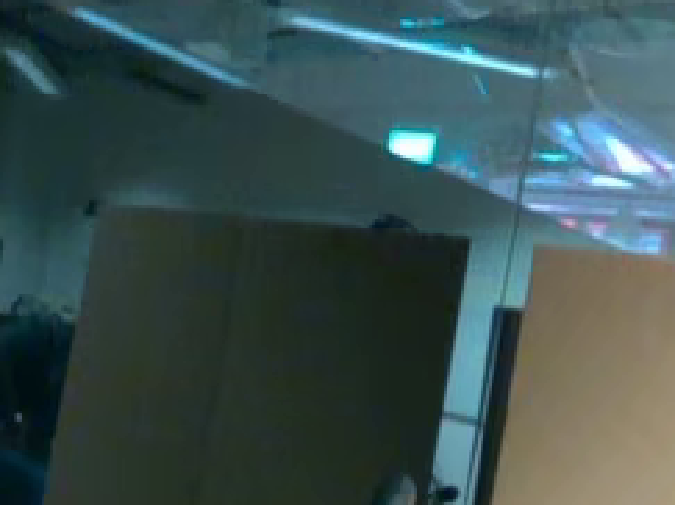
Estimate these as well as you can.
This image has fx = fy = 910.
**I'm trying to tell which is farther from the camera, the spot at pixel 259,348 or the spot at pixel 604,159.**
the spot at pixel 604,159

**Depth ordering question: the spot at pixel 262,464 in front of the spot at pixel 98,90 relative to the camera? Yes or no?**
no

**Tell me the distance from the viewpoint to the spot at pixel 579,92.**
1374 millimeters

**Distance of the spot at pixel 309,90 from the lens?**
909 millimeters

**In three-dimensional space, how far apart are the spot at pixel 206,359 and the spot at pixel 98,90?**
242 millimeters

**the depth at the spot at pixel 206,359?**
783 millimeters

